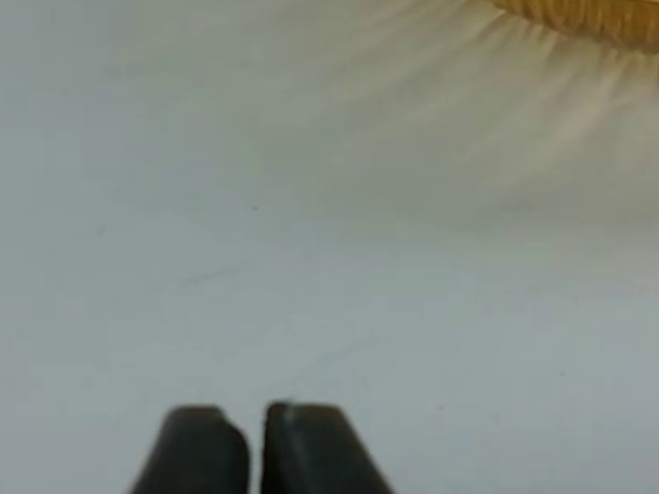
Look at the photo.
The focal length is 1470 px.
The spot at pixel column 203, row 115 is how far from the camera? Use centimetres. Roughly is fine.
It's 33 centimetres away.
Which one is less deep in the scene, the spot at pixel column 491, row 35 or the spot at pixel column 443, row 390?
The spot at pixel column 443, row 390 is nearer.
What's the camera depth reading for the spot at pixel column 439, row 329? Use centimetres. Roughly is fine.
28 centimetres, roughly.
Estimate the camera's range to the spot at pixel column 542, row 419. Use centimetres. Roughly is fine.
Depth: 27 centimetres.
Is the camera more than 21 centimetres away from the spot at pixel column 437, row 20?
Yes
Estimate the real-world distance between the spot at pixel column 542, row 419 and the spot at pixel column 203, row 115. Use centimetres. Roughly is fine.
Straight line: 11 centimetres.
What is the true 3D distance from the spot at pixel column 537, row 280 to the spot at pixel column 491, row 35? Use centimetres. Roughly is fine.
Looks like 8 centimetres.
